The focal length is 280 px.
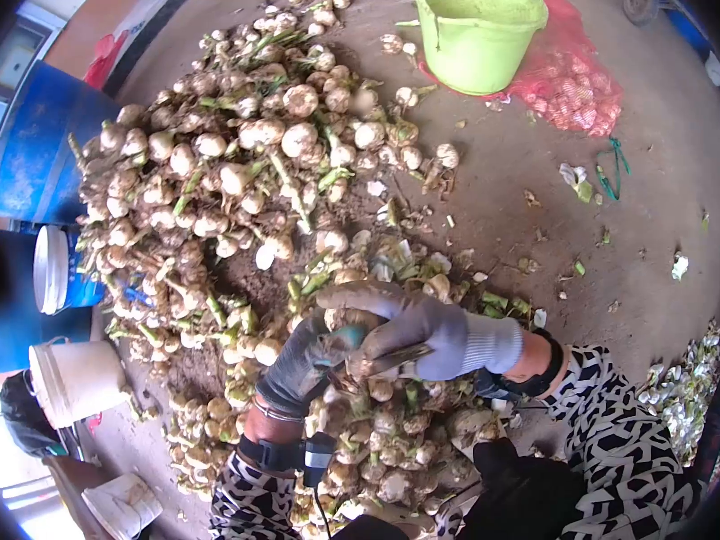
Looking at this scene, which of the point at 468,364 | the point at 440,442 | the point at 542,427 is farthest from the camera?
the point at 542,427

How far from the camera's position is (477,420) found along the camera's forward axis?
44.4 cm

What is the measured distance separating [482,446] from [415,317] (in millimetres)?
418

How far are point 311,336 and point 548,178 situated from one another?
580 mm

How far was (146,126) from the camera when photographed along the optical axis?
33.1cm

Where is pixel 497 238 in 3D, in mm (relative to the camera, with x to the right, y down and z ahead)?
(276, -61, 505)

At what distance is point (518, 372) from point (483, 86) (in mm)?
560

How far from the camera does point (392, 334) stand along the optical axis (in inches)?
8.81

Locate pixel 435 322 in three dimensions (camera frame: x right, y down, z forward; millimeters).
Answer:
(63, 44, 222)

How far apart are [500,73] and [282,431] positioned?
0.719 metres

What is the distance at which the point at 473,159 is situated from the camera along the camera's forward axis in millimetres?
513

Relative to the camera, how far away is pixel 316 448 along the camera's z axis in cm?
26.0

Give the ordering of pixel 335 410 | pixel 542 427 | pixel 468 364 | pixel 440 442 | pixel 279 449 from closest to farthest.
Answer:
pixel 468 364, pixel 279 449, pixel 335 410, pixel 440 442, pixel 542 427

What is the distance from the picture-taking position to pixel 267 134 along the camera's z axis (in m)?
0.367

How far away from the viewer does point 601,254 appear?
0.461 m

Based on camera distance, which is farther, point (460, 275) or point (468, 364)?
point (460, 275)

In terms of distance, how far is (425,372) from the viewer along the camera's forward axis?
0.738 feet

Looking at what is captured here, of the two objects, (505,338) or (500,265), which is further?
(500,265)

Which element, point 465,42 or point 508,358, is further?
point 465,42

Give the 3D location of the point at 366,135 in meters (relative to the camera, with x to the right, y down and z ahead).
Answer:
(0.013, -0.247, 0.467)

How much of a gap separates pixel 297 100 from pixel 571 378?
0.542 meters

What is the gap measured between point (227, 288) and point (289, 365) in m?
0.418

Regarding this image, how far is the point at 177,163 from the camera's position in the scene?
357 mm
